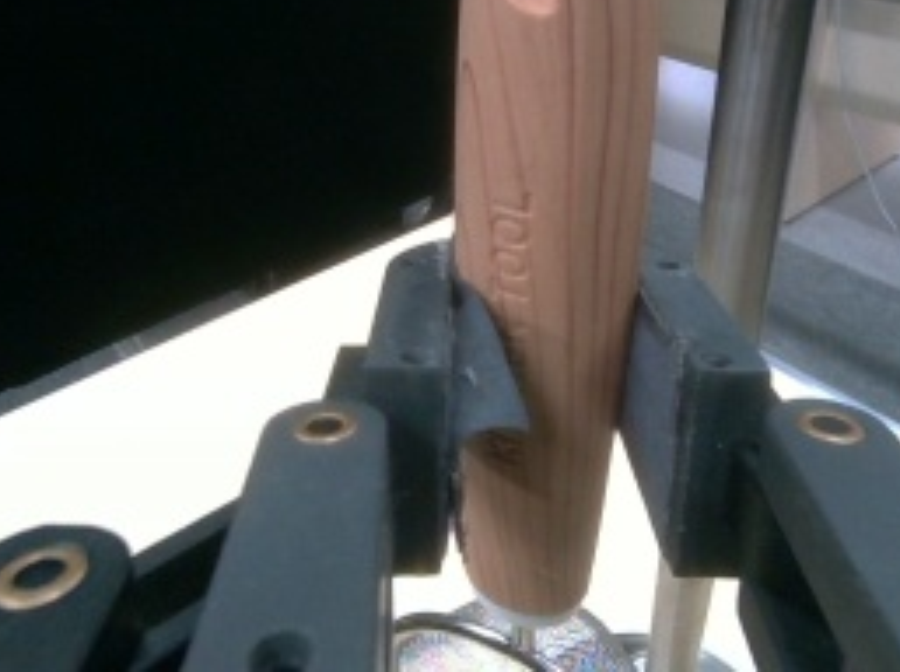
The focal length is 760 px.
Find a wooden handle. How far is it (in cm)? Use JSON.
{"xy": [558, 50], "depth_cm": 8.0}
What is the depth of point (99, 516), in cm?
48.5
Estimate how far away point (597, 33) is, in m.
0.08
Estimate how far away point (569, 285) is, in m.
0.09
